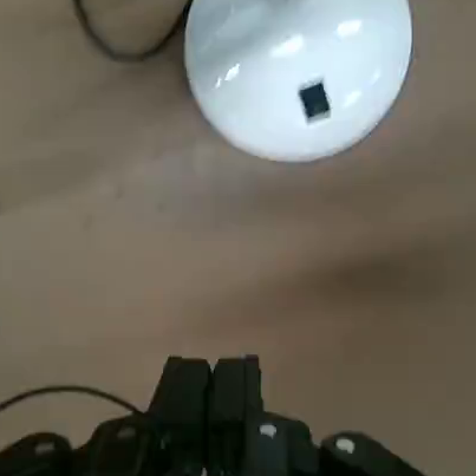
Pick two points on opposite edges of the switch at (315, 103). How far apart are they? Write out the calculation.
Actual size ≈ 1.9 cm
Endpoints: (310, 85), (319, 117)
Size in the image = √((319 - 310)² + (117 - 85)²) = 33 px
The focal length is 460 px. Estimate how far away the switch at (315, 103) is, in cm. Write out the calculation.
Depth = focal length × actual size / size in the image = 460 × 1.9 / 33 = 26.5 cm
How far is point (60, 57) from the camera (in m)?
0.306
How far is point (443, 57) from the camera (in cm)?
27.6
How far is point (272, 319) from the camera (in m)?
0.325
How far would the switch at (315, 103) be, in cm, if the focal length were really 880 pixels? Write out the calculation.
Depth = focal length × actual size / size in the image = 880 × 1.9 / 33 = 50.7 cm
